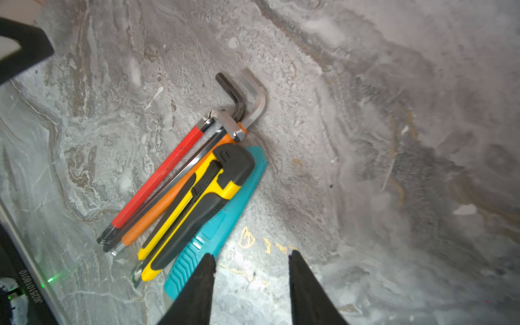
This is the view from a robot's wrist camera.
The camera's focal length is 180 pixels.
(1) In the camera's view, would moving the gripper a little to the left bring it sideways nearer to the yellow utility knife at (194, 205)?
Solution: Yes.
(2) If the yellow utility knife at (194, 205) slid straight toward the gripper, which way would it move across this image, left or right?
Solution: Right.
